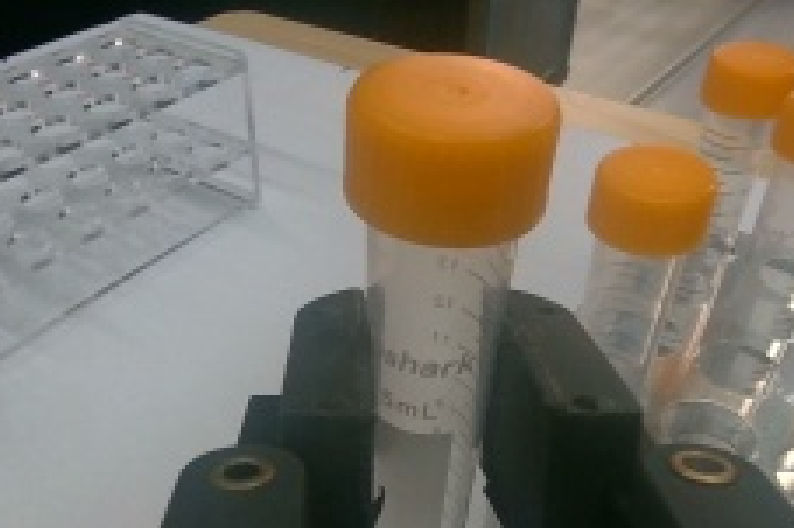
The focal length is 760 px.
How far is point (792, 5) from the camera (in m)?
2.854
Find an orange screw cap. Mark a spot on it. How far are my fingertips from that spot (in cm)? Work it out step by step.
Where the fingertips would meet: at (433, 407), depth ≈ 11.2 cm
Orange screw cap: at (655, 187), depth ≈ 12.8 cm
Ahead = object depth - fingertip depth = 12.8 - 11.2 = 1.6 cm
Right of the fingertips ≈ 3.9 cm
Down from the fingertips ≈ -3.6 cm
Straight-line distance = sqrt(ahead^2 + right^2 + down^2) = sqrt(1.6^2 + 3.9^2 + (-3.6)^2) = 5.5 cm
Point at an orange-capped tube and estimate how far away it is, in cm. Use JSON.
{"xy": [452, 117], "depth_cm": 6.6}
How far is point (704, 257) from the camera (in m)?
0.207
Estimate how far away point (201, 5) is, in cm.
108.6
